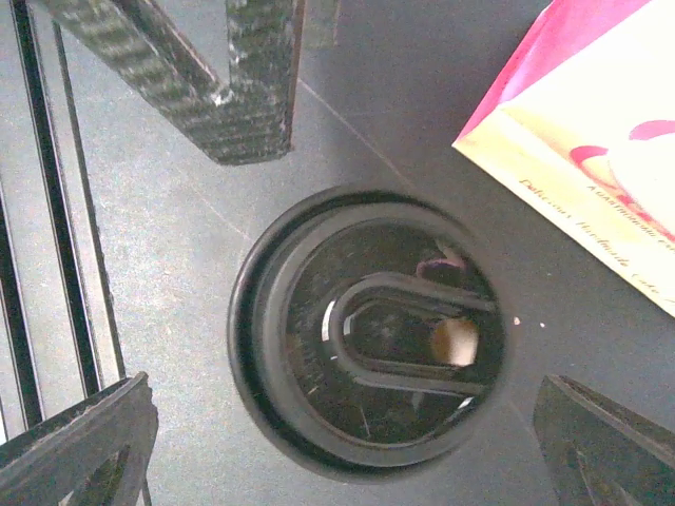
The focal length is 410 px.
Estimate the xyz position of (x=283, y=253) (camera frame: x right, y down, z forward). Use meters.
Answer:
(-0.014, 0.000, 0.113)

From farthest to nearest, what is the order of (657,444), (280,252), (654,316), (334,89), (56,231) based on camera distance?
1. (654,316)
2. (334,89)
3. (56,231)
4. (280,252)
5. (657,444)

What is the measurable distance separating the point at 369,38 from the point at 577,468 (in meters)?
0.241

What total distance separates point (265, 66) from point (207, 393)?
7.74 inches

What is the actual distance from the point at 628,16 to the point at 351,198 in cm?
9.8

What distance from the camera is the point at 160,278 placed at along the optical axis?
221 mm

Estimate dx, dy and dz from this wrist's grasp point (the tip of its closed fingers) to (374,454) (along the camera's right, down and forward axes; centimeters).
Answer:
(0.9, 2.5, 2.5)

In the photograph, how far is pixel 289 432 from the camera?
11.6 cm

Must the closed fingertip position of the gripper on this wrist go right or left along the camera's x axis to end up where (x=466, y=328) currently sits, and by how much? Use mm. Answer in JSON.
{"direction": "right", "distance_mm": 37}

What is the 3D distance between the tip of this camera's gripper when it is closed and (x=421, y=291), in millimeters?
37

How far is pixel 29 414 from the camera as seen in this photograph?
0.680 feet

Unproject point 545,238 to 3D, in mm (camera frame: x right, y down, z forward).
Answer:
(133, -10, 257)

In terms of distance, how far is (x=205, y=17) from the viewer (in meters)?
0.233

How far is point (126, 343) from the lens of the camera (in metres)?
0.217

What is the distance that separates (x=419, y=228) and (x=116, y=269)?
0.173m

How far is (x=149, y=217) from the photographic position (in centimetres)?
22.2

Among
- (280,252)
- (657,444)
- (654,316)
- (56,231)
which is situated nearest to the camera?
(657,444)

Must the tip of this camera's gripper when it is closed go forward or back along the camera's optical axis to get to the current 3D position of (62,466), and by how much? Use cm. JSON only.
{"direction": "back", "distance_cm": 3.1}

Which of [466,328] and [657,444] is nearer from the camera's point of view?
[657,444]

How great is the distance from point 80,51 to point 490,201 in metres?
0.249

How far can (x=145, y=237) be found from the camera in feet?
0.725

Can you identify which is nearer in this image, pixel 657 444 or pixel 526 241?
pixel 657 444

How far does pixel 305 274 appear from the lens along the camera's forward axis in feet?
0.365

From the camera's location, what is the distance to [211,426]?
0.724ft

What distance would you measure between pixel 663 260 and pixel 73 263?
1.030ft

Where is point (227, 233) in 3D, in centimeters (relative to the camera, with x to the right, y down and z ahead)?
(-5.8, -1.1, 22.8)
